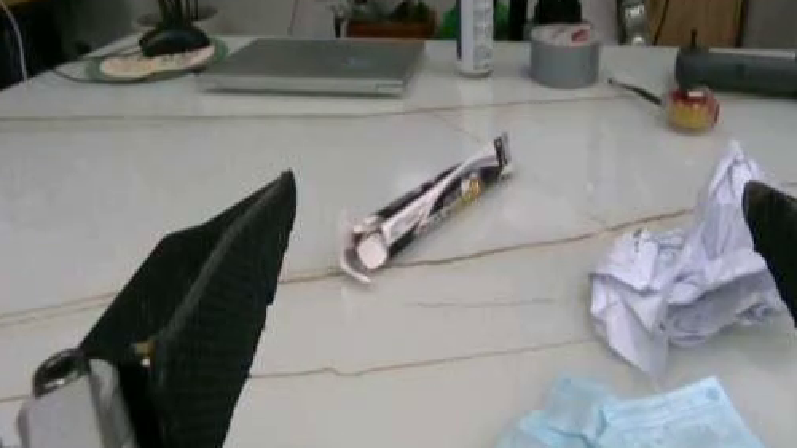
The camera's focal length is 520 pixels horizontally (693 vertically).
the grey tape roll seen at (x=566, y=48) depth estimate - 72.5 cm
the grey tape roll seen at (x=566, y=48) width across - 9.4 cm
